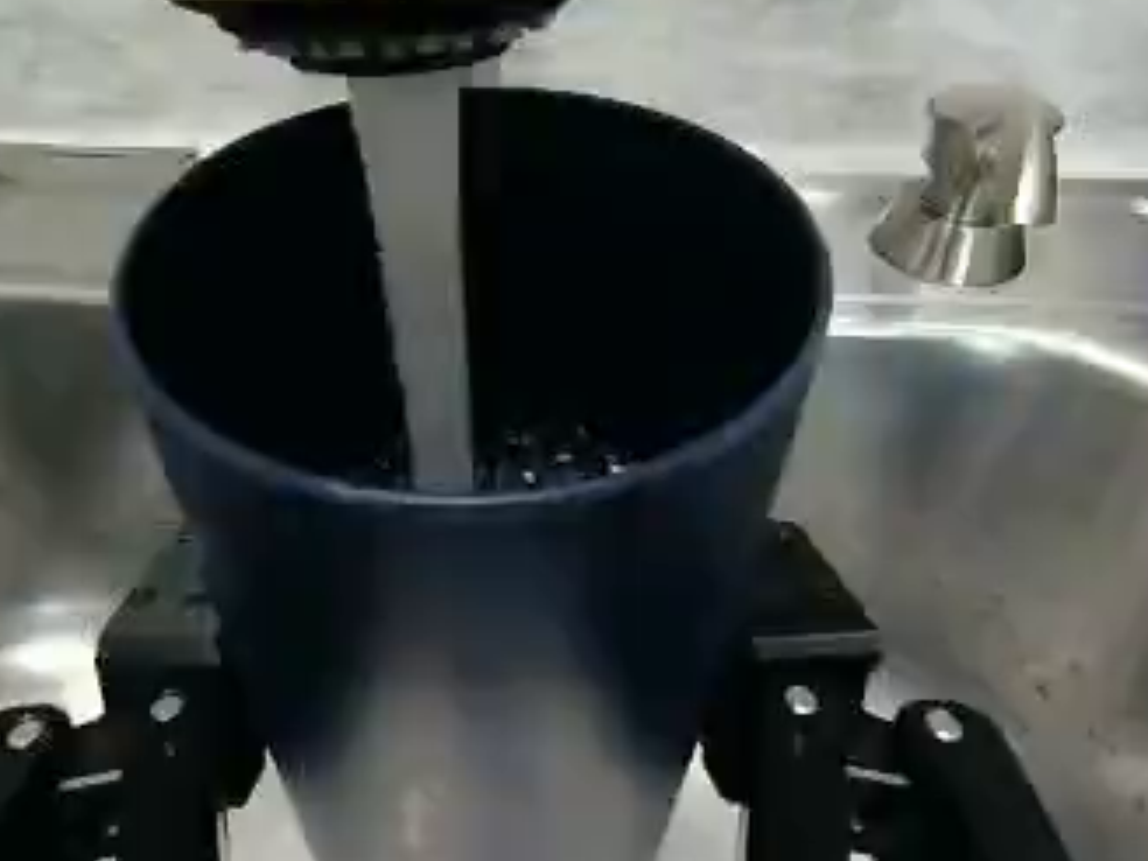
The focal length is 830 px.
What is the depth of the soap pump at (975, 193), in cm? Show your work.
Actual size ≈ 7.0 cm
Edge pixels: (935, 285), (1022, 90)
Apparent size = sqrt((1022 - 935)^2 + (285 - 90)^2) = 214 px
Depth = focal length * actual size / apparent size = 830 * 7.0 / 214 = 27.1 cm
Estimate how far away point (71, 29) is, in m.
0.393
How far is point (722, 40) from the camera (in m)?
0.356
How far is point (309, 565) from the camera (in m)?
0.074
